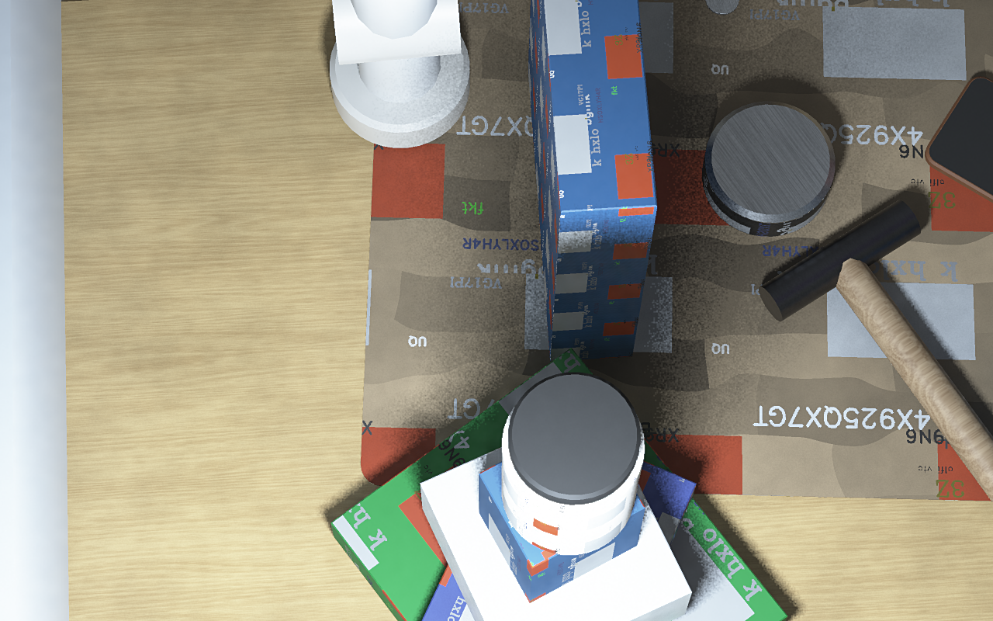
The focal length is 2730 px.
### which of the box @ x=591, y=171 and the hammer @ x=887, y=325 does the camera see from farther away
The hammer.

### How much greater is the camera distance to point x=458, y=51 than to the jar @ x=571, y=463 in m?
0.30 m.

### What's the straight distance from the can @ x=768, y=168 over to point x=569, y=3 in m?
0.28 m.

